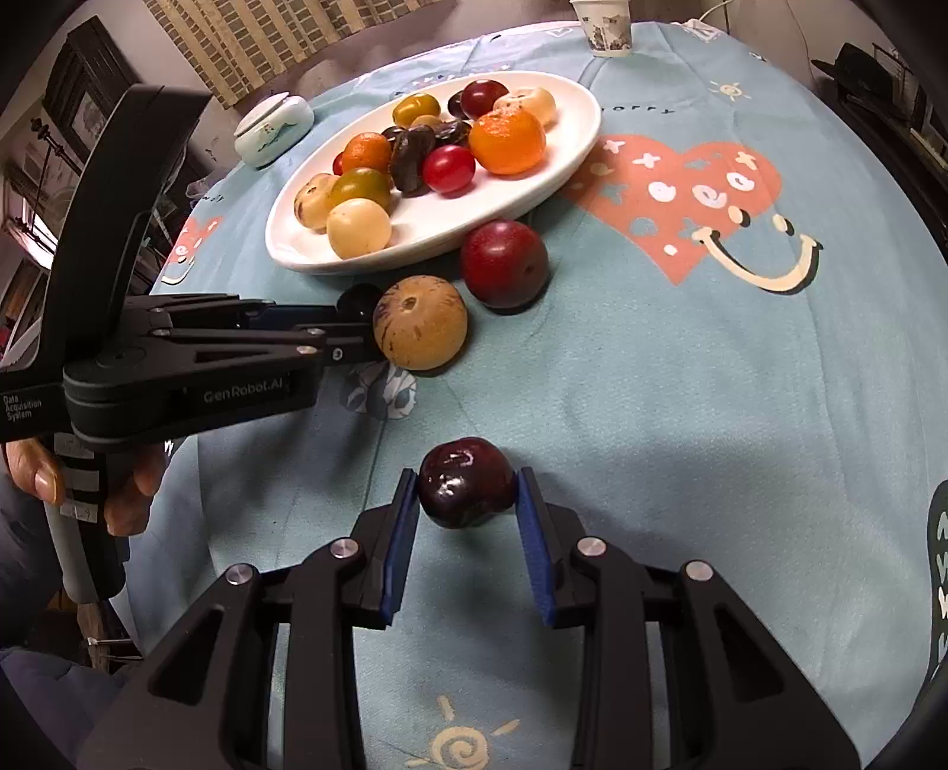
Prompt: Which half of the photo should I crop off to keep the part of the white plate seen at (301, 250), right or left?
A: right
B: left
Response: A

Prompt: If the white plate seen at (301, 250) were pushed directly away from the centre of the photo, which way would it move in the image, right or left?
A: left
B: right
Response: A

